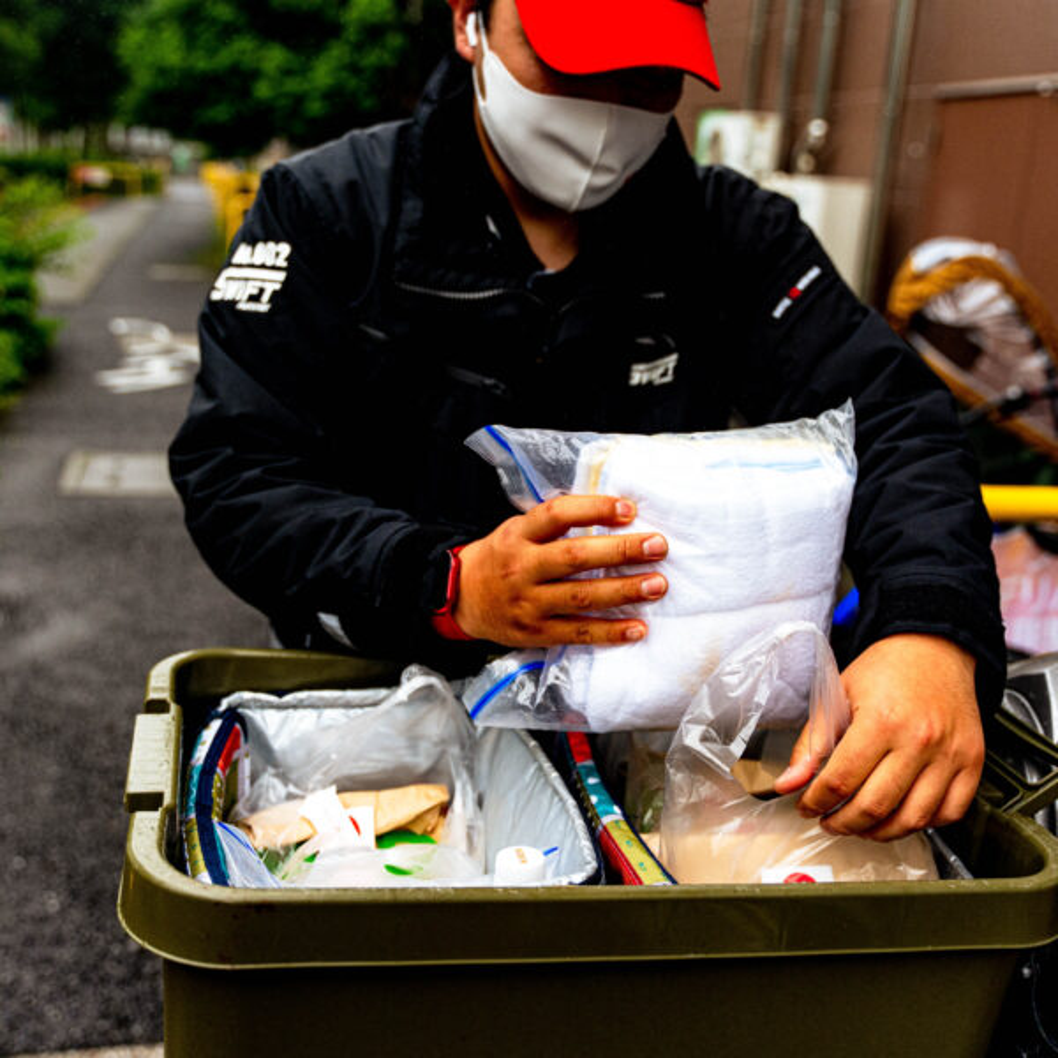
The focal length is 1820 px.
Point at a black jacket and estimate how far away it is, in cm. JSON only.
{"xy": [503, 339], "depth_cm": 146.7}
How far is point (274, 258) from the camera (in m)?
1.43
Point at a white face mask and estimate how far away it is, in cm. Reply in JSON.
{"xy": [561, 136], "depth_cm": 146.6}
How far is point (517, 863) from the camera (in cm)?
115.5
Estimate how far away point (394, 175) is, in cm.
148.5
